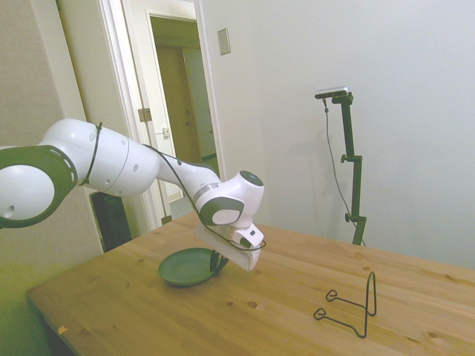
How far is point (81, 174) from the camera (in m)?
0.453
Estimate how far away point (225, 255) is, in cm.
81.0
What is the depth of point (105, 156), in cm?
46.5
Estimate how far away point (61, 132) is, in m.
0.437
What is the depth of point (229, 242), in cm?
79.5
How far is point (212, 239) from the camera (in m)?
0.816
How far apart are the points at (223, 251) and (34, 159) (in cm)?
54.2
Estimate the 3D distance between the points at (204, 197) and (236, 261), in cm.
23.9
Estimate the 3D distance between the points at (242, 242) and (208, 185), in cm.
18.3
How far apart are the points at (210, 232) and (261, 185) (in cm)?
21.9
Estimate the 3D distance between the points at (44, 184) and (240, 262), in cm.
54.2
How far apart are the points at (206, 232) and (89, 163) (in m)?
0.431
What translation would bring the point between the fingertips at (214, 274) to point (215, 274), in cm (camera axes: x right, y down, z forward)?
0.6, -0.4, -1.7
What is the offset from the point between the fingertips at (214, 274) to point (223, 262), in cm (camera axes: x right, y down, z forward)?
2.9, -4.8, -4.5
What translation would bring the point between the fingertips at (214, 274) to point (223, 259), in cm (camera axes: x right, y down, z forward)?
2.9, -5.5, -4.7
